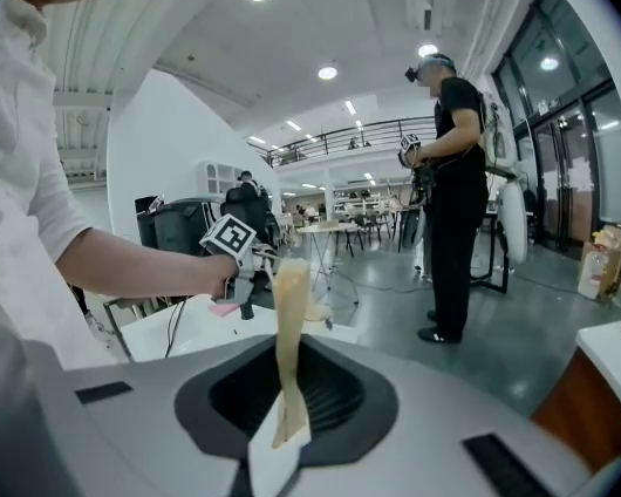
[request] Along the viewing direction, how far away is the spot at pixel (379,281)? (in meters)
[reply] It's 1.85 m away.
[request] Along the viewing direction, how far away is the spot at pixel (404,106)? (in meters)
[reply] It's 4.65 m away.
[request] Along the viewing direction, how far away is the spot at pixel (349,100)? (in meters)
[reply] It's 5.26 m away.
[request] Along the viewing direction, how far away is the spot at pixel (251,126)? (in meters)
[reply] It's 6.53 m away.
